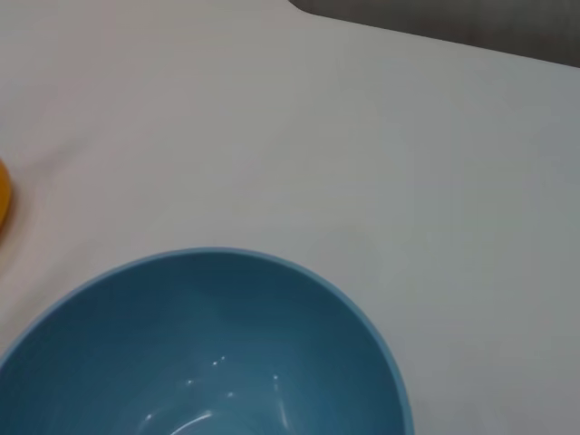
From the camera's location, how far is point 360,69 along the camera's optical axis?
48.5cm

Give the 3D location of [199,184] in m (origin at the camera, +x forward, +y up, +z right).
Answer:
(0.382, 0.024, -0.067)

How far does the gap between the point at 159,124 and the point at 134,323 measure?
0.751 feet

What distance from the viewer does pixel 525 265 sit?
31.6 centimetres

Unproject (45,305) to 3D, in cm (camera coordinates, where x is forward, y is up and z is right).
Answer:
(31.2, -4.9, -14.1)

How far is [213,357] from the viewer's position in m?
0.267

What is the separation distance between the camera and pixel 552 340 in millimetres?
280

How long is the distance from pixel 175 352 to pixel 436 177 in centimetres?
21.2

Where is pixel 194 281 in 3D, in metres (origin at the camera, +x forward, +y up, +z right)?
(0.249, -0.028, -0.046)

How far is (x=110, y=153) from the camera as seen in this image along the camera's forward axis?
414 mm

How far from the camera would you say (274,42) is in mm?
531

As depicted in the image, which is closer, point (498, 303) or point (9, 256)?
point (498, 303)

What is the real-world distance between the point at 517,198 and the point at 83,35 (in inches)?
17.63

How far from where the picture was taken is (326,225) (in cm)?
34.7

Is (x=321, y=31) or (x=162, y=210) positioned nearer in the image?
(x=162, y=210)

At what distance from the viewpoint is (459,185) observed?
36.8 centimetres

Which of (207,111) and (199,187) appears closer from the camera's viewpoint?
(199,187)

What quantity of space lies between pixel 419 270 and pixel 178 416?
0.499 ft

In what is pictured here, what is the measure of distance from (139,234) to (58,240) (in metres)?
0.051

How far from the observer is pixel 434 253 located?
1.070 ft

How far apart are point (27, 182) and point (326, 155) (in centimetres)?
21.4

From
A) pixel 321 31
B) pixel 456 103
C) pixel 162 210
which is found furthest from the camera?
pixel 321 31

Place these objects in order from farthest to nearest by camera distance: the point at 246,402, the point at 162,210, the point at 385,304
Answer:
the point at 162,210 > the point at 385,304 > the point at 246,402
